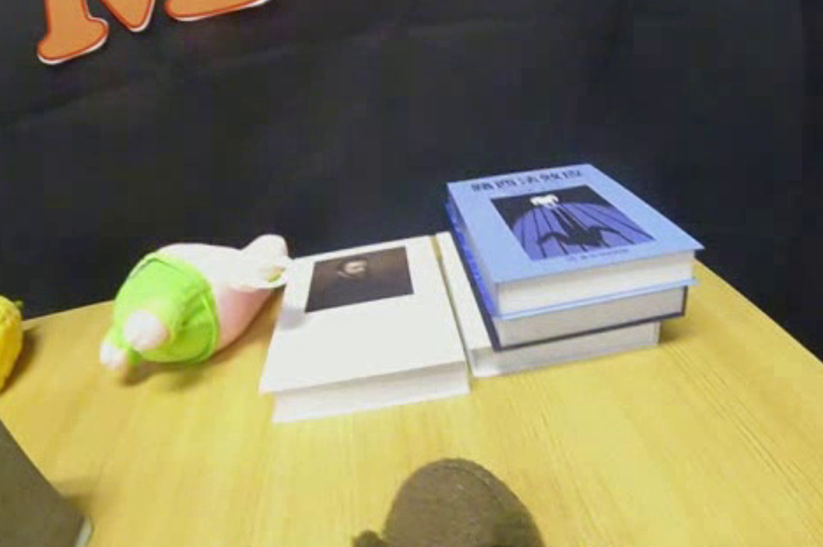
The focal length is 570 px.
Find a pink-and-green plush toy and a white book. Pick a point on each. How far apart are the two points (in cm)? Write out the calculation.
Pink-and-green plush toy: pixel (193, 291), depth ≈ 48.2 cm
White book: pixel (365, 348), depth ≈ 45.7 cm
Offset in the image plane ≈ 16.7 cm
Depth offset = 48.2 - 45.7 = 2.5 cm
Straight-line distance = √(offset in the image plane² + depth offset²) = √(16.7² + 2.5²) = 16.9 cm
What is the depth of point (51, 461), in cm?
42.4
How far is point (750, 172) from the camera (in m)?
0.776
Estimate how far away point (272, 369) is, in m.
0.450
